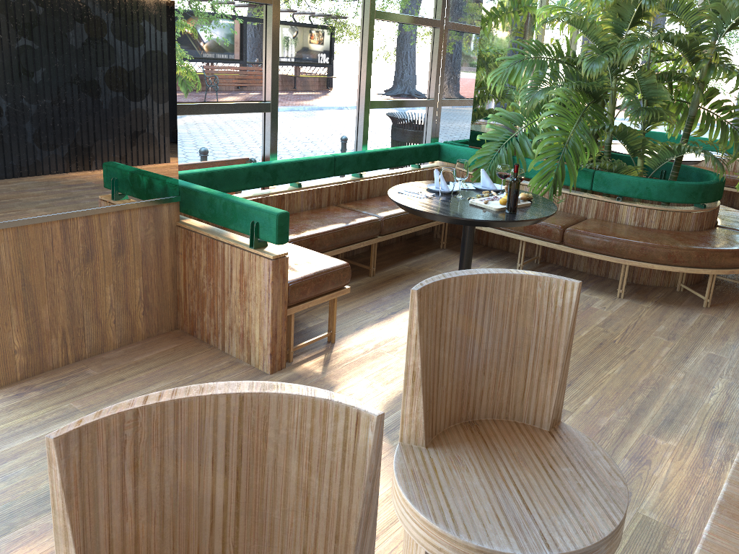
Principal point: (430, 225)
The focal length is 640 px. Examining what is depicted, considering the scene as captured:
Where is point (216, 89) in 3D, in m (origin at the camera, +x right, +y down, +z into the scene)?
(-1.36, -0.86, 4.05)

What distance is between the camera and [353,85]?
5.07 metres

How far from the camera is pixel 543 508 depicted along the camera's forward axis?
139 cm

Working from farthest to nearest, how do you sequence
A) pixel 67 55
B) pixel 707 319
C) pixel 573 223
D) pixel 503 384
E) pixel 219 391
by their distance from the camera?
pixel 573 223, pixel 707 319, pixel 67 55, pixel 503 384, pixel 219 391

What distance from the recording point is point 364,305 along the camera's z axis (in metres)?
4.23

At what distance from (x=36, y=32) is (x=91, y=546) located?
2563 millimetres

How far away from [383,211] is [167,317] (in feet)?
5.69

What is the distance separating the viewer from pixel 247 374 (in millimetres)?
3244

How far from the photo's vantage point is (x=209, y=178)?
3912 millimetres

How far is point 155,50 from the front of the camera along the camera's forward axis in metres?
3.21

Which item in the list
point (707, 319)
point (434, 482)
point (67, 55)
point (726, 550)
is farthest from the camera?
point (707, 319)

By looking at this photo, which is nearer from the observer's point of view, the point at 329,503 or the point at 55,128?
the point at 329,503

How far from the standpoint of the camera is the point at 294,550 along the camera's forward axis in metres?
1.04

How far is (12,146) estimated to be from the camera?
9.09 ft

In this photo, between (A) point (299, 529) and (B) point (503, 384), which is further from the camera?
(B) point (503, 384)

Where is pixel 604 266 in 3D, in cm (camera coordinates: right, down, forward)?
(141, 33, 518)

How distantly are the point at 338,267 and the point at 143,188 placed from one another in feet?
3.57

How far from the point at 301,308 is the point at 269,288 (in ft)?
0.89

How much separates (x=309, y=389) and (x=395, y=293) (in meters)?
3.47

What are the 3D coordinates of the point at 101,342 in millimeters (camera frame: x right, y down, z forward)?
(-1699, 602, 3309)

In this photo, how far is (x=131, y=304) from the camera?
3.40 metres

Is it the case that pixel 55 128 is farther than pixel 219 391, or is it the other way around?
pixel 55 128

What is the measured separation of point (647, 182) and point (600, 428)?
2436 millimetres
